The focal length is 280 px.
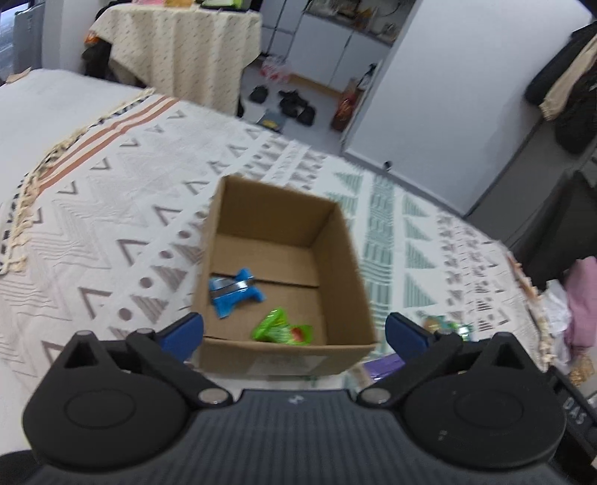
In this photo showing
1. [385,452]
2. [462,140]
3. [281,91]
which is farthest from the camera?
[281,91]

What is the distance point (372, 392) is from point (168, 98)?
77.7 centimetres

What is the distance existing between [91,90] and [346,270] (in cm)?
84.8

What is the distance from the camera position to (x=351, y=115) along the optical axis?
1.74 metres

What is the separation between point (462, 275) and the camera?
1.660 feet

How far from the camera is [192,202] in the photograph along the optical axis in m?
0.41

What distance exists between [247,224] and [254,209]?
0.03 meters

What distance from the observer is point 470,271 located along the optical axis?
0.52 m

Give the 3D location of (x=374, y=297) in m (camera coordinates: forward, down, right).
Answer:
(0.402, 0.074, 0.119)

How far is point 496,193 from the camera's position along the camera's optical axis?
4.408ft

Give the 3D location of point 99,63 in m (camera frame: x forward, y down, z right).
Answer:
(0.839, -0.873, -0.925)

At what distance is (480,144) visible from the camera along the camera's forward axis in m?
1.28

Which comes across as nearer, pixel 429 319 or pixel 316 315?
pixel 316 315

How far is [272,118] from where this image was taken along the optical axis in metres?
1.68

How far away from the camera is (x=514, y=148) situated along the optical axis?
3.915ft

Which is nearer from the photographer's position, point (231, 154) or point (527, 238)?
point (231, 154)

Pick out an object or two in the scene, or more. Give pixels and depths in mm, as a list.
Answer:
- blue snack packet (233, 291): 297 mm
- patterned cover (112, 209): 347 mm
- open cardboard box (338, 261): 329 mm
- green snack packet (282, 330): 280 mm

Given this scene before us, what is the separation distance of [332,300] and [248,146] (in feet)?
1.33
